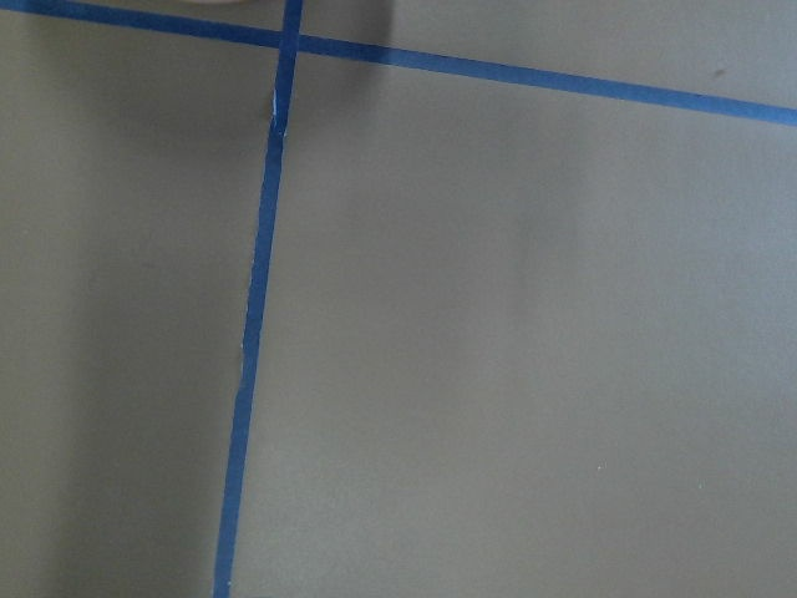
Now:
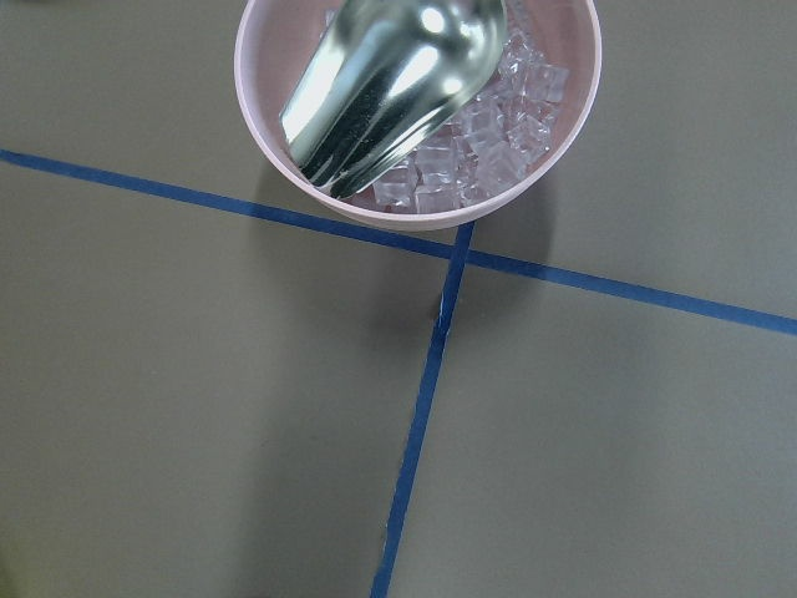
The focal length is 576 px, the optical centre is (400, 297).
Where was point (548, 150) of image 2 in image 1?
out of view
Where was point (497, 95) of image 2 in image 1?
out of view
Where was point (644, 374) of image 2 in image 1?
[498, 159]
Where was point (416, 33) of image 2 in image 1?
out of view
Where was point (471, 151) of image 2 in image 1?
out of view
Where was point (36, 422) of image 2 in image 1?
out of view
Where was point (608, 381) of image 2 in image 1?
[461, 171]
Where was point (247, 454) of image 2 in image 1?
[73, 292]
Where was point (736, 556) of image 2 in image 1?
[591, 328]
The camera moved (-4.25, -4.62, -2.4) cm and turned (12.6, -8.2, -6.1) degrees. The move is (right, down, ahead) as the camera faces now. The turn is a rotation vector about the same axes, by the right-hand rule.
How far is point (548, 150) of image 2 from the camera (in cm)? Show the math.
Match in image 1: out of view, so can't triangulate
Estimated depth ≈ 34.1 cm
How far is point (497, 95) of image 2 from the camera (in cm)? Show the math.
Match in image 1: out of view, so can't triangulate
Estimated depth ≈ 35.4 cm
